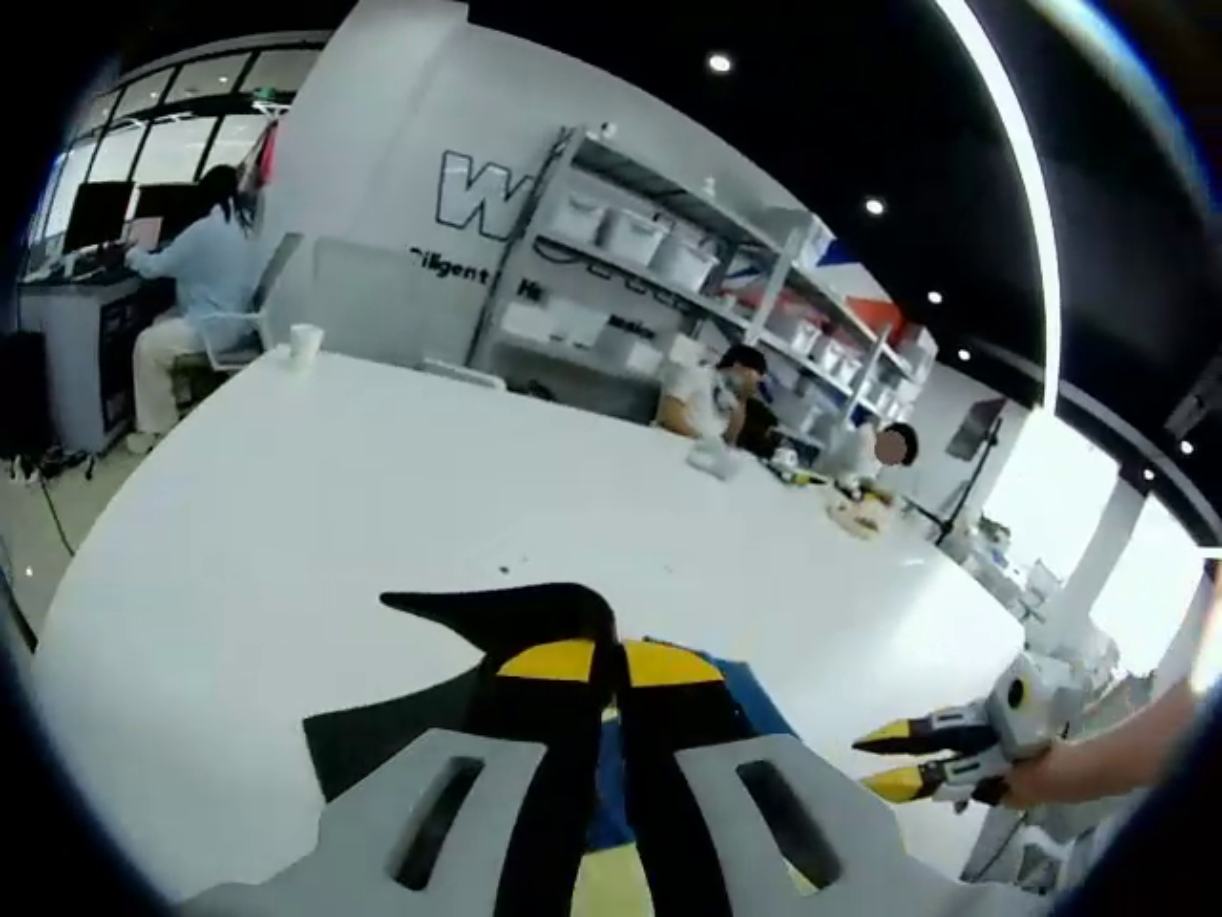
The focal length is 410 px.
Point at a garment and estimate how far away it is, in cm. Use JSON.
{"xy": [697, 386], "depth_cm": 198.4}
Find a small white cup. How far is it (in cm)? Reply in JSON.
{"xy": [302, 335], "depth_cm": 53.3}
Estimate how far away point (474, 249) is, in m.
2.09
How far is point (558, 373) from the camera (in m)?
2.58
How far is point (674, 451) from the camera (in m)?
1.02
